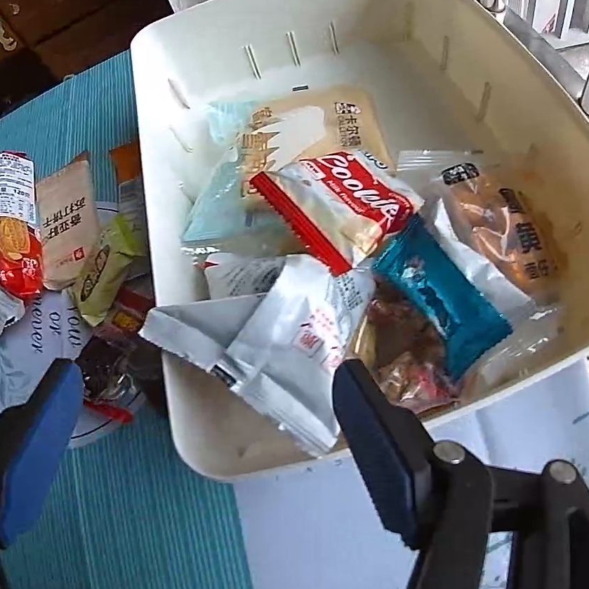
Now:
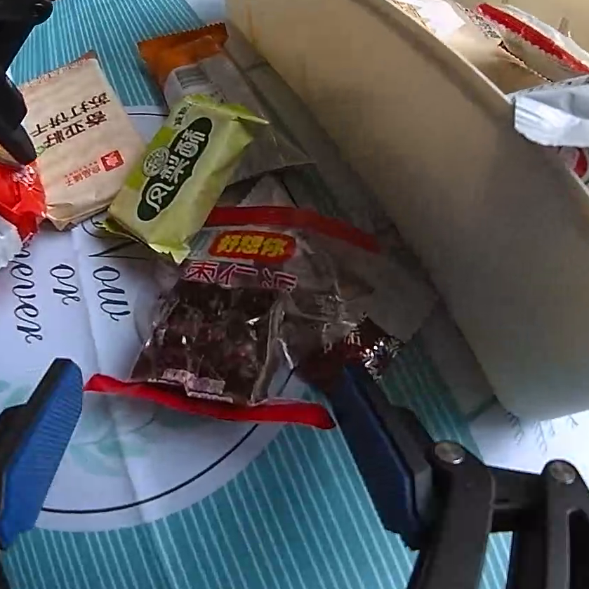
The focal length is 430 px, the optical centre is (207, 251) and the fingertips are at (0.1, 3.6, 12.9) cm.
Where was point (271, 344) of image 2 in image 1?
[113, 378]
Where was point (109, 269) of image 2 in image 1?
[74, 318]
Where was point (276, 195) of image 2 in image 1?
[149, 289]
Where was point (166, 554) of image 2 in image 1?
[75, 466]
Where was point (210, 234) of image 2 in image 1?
[115, 308]
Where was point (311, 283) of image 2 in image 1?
[142, 347]
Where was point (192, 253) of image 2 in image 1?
[105, 318]
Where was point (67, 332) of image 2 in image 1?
[53, 350]
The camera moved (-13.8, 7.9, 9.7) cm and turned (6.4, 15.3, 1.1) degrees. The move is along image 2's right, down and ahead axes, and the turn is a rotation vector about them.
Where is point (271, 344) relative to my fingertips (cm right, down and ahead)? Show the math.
Match in image 1: (113, 378)
Lens distortion: small
With the camera's turn undone = (113, 378) rotated by (-6.4, -15.3, -1.1) degrees = (-22, 452)
Disparity in x = -22 - 271 = -293 px
Pixels from centre = -22 - 207 = -229 px
Depth = (focal length * move right - pixels from centre * move ahead) / disparity = (430 * (-13.8) - (-229) * 9.7) / (-293) = (-5934 - (-2221.3)) / (-293) = -3712.7 / (-293) = 12.7 cm
Right of the camera = (x - centre x) * depth / focal length = (271 - 207) * 12.7 / 430 = 1.9 cm
Down from the camera = (y - centre y) * depth / focal length = (344 - 251) * 12.7 / 430 = 2.7 cm
From the fingertips = (right, down, depth) - fingertips = (1.9, 2.7, 12.7) - (0.1, 3.6, 12.9) = (1.8, -0.9, -0.2) cm
Would closing now pinch that exact spot? yes
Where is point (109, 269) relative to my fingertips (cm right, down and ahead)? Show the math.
Match in image 1: (74, 318)
Lens distortion: small
With the camera's turn undone = (74, 318) rotated by (-6.4, -15.3, -1.1) degrees = (-71, 385)
Disparity in x = -71 - 109 = -180 px
Pixels from centre = -71 - 207 = -278 px
Depth = (focal length * move right - pixels from centre * move ahead) / disparity = (430 * (-13.8) - (-278) * 9.7) / (-180) = (-5934 - (-2696.6)) / (-180) = -3237.4 / (-180) = 18.0 cm
Right of the camera = (x - centre x) * depth / focal length = (109 - 207) * 18.0 / 430 = -4.1 cm
Down from the camera = (y - centre y) * depth / focal length = (269 - 251) * 18.0 / 430 = 0.8 cm
From the fingertips = (right, down, depth) - fingertips = (-4.1, 0.8, 18.0) - (0.1, 3.6, 12.9) = (-4.2, -2.8, 5.1) cm
Would closing now pinch that exact spot? no
